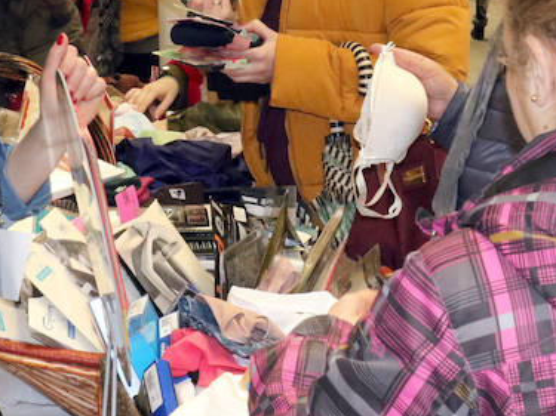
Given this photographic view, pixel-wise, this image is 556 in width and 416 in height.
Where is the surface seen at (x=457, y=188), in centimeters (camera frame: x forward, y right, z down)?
(202, 25, -3)

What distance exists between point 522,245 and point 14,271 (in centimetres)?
122

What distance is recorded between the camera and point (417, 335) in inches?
43.9

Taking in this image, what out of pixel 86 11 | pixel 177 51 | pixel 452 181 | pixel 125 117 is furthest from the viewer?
pixel 86 11

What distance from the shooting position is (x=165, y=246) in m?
2.09

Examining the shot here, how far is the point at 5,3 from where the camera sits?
397 centimetres

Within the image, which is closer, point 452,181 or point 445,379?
point 445,379

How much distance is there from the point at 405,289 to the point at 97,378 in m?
0.87

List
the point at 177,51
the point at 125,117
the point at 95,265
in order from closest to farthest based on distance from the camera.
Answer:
the point at 95,265
the point at 177,51
the point at 125,117

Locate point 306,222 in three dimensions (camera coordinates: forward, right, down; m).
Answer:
(2.34, 0.04, 0.02)

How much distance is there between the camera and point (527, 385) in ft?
3.64

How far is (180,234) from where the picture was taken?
2.21 meters

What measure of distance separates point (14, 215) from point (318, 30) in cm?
93

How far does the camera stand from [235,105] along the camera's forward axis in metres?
3.54

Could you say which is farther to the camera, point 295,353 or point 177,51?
point 177,51

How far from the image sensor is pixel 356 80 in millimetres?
2707

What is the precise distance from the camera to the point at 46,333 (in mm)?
1963

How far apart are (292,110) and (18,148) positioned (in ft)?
2.94

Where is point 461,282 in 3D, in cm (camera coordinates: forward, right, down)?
(111, 14, 6)

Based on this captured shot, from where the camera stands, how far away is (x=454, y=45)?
2.69 metres

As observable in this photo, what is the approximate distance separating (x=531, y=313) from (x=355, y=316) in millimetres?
459

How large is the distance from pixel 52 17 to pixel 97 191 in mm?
2548

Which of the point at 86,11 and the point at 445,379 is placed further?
the point at 86,11
